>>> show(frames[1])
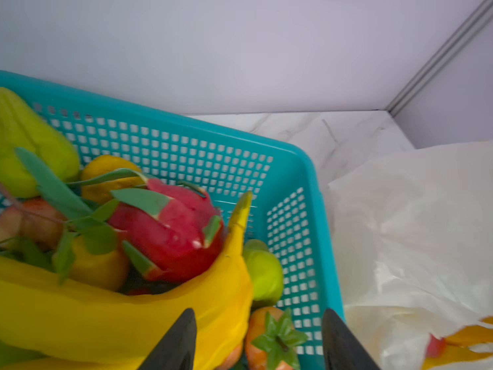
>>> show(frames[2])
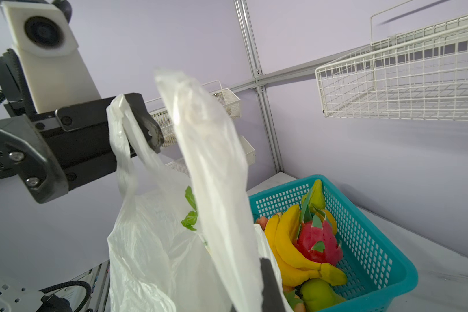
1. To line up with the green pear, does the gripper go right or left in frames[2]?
right
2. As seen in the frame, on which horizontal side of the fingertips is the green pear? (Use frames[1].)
left
